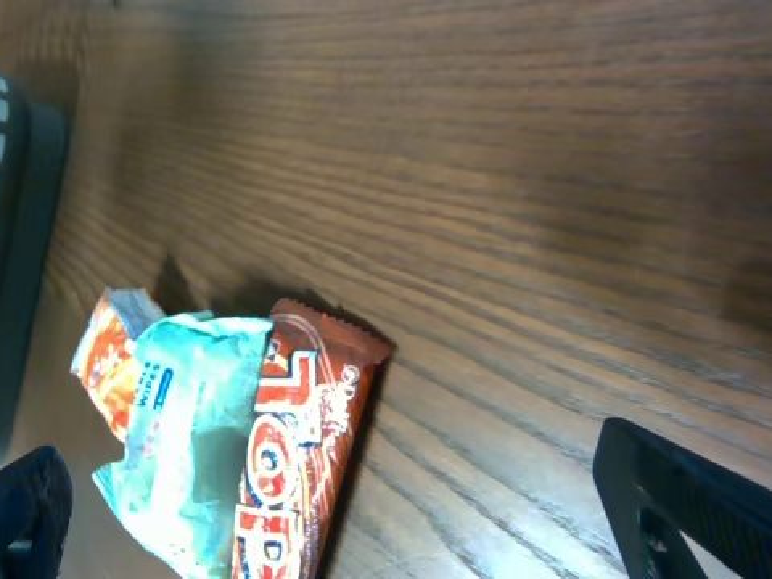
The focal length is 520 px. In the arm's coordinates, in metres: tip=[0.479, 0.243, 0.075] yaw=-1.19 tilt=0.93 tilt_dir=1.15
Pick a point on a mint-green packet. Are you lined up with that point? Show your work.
Mint-green packet: pixel (169, 488)
Spot straight below the gripper: (506, 444)
Gap right in the picture ≈ -0.125 m
Gap up in the picture ≈ -0.023 m
Picture right, in the arm's axes = (cos(yaw), sin(yaw)) = (cos(-1.19), sin(-1.19)) = (0.372, -0.928)
Picture up, in the arm's axes = (-sin(yaw), cos(yaw)) = (0.928, 0.372)
Move = gap right * picture right + gap up * picture up = -0.125 * (0.372, -0.928) + (-0.023) * (0.928, 0.372) = (-0.068, 0.107) m
Goal = tip + move = (0.479, 0.243) + (-0.068, 0.107) = (0.411, 0.350) m
Distance to move = sqrt((-0.068)^2 + 0.107^2) = 0.127 m
Lined up (within 0.02 m)? 0.127 >= 0.02, so no
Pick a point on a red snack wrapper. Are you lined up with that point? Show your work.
Red snack wrapper: pixel (324, 359)
Spot straight below the gripper: (506, 444)
Gap right in the picture ≈ -0.057 m
Gap up in the picture ≈ 0.026 m
Picture right, in the arm's axes = (cos(yaw), sin(yaw)) = (cos(-1.19), sin(-1.19)) = (0.372, -0.928)
Picture up, in the arm's axes = (-sin(yaw), cos(yaw)) = (0.928, 0.372)
Move = gap right * picture right + gap up * picture up = -0.057 * (0.372, -0.928) + 0.026 * (0.928, 0.372) = (0.003, 0.063) m
Goal = tip + move = (0.479, 0.243) + (0.003, 0.063) = (0.482, 0.306) m
Distance to move = sqrt(0.003^2 + 0.063^2) = 0.063 m
Lined up (within 0.02 m)? 0.063 >= 0.02, so no
